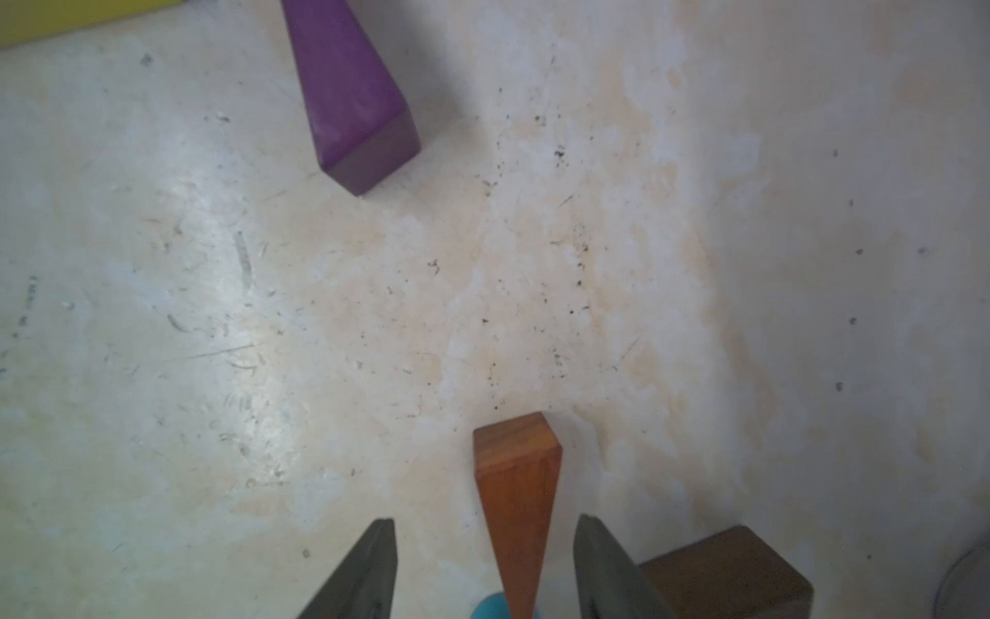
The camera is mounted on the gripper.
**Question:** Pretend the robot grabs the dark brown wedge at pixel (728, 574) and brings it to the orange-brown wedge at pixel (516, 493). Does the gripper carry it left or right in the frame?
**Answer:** left

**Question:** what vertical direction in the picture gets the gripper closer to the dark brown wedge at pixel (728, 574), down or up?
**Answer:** down

